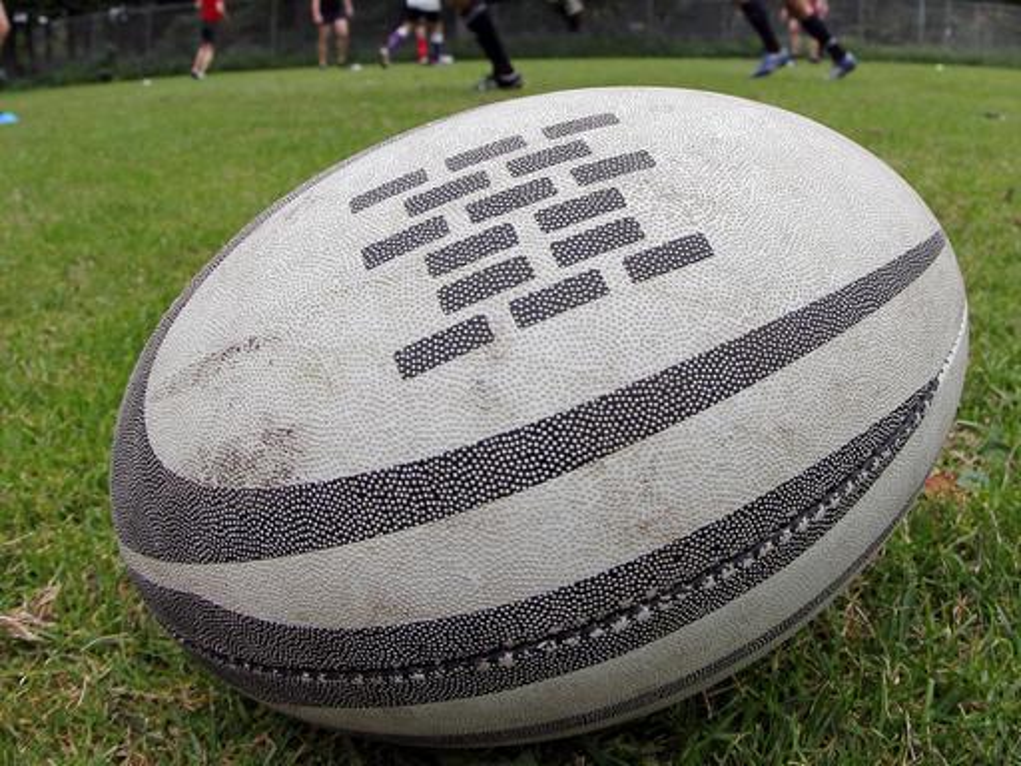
> How far does the rugby ball at <537, 417> lie from the point of view of this shot in m?
0.502
> In the real world, how wide is the rugby ball at <537, 417> in m?
0.191
> How long is the rugby ball at <537, 417> in reality in m?
0.270
